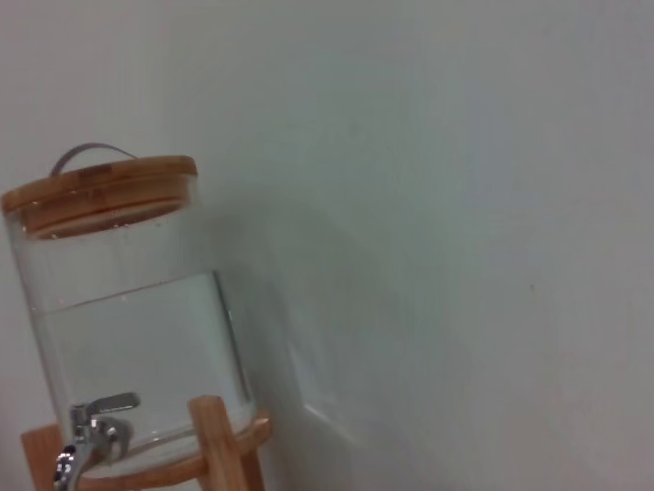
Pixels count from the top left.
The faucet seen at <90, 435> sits 49 cm from the camera.
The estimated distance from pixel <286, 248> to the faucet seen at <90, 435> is 22 cm.
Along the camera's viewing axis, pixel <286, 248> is 62 cm out.
